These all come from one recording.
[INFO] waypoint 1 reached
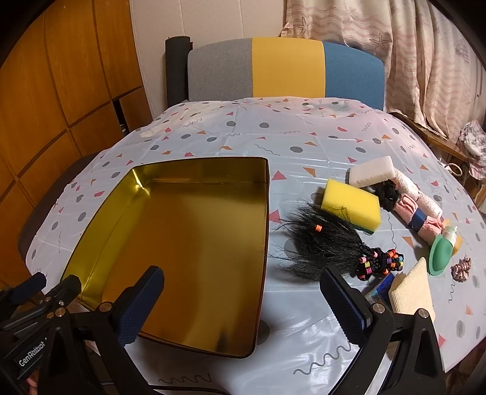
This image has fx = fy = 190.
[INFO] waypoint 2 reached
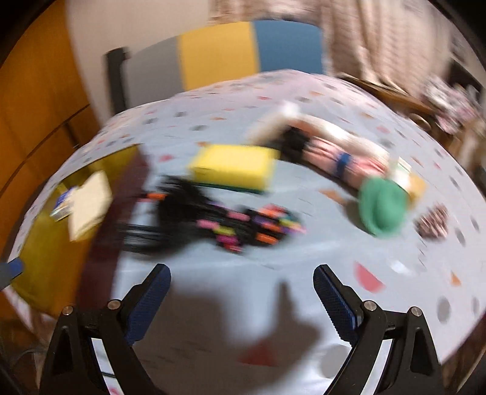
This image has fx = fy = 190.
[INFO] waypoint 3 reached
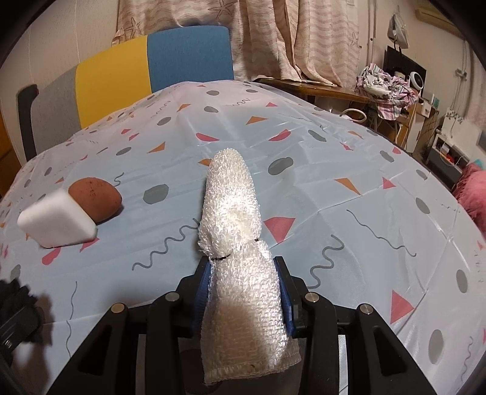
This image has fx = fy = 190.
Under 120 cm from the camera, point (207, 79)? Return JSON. {"answer": true}
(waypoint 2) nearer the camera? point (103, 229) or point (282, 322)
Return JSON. {"answer": "point (282, 322)"}
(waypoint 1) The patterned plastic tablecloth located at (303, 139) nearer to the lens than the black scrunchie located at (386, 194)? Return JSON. {"answer": false}
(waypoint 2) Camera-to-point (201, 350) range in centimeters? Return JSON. {"answer_cm": 11.8}
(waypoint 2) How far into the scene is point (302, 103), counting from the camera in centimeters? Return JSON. {"answer_cm": 41.4}
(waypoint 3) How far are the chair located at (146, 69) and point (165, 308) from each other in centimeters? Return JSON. {"answer_cm": 87.9}
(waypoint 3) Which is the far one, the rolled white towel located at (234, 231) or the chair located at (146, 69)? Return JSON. {"answer": "chair"}
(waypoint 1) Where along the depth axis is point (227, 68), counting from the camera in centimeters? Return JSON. {"answer_cm": 76.9}
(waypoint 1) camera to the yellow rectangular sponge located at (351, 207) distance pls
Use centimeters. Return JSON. {"answer_cm": 24.2}
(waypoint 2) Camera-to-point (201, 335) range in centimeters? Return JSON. {"answer_cm": 12.7}
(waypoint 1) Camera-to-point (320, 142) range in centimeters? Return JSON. {"answer_cm": 44.1}
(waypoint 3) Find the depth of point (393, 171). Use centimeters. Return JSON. {"answer_cm": 21.7}
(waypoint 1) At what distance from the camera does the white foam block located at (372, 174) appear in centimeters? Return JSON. {"answer_cm": 26.9}
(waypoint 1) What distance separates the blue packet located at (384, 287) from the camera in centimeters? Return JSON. {"answer_cm": 15.7}
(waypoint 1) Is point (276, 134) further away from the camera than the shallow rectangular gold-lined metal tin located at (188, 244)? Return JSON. {"answer": true}
